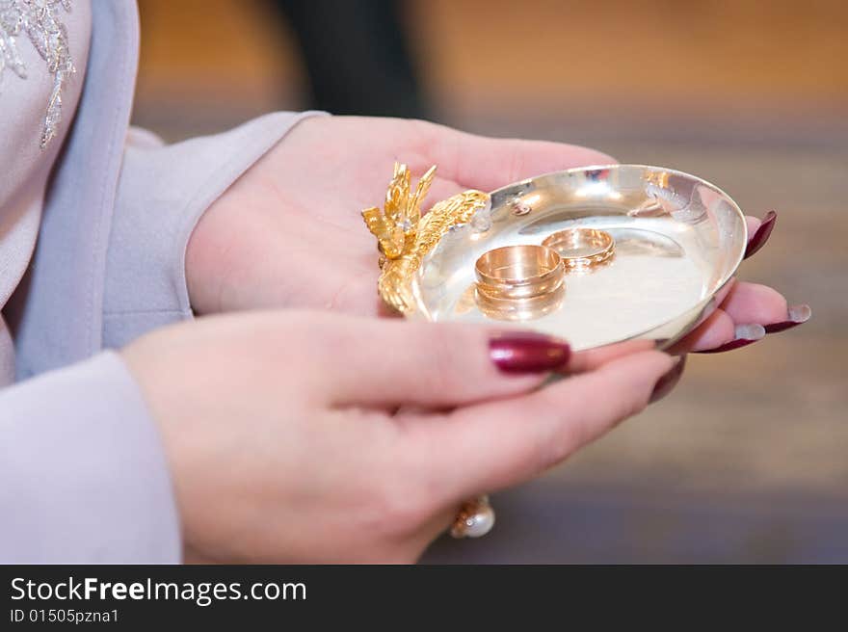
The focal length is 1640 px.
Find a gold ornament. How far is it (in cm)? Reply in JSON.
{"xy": [412, 230], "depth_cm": 38.7}
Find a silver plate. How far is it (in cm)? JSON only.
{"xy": [619, 292], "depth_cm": 38.0}
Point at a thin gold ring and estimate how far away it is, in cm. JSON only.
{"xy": [518, 272], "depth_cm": 40.1}
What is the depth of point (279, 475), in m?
0.31
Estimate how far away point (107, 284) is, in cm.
40.9
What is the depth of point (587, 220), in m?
0.41
